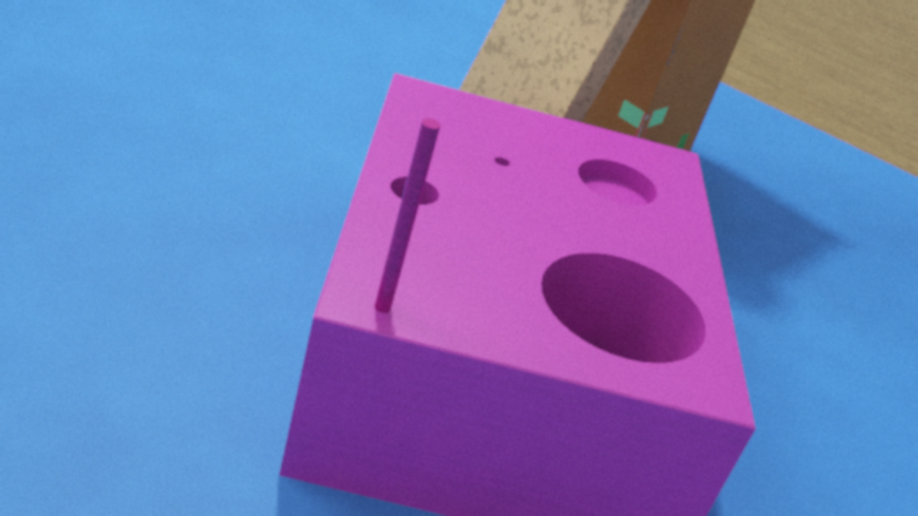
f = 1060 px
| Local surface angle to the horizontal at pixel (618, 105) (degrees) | 90 degrees |
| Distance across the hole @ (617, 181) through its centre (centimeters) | 2.7 cm |
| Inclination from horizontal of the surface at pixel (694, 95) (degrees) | 90 degrees |
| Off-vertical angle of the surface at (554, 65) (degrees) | 20 degrees |
